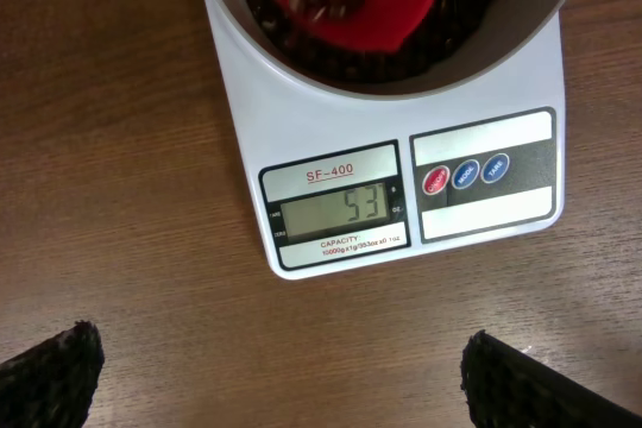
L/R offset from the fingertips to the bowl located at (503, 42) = 7 cm to the right
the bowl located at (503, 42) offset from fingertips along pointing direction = 7 cm
